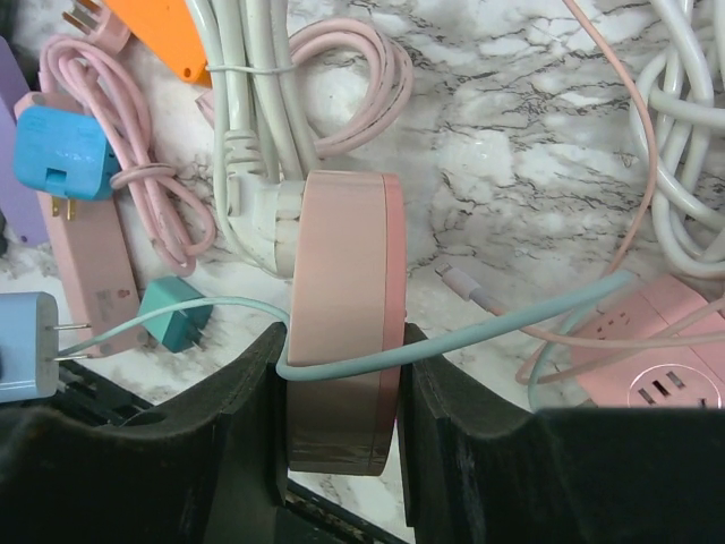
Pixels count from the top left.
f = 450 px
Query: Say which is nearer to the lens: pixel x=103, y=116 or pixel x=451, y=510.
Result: pixel x=451, y=510
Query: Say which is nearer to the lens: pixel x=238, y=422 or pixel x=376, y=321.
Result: pixel x=238, y=422
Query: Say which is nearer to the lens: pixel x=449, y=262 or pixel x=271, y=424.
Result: pixel x=271, y=424
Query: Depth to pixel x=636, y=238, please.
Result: 8.8 inches
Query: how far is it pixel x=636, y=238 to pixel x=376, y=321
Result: 7.0 inches
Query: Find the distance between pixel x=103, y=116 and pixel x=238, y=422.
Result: 11.6 inches
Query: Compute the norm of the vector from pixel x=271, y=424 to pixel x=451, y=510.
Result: 1.9 inches
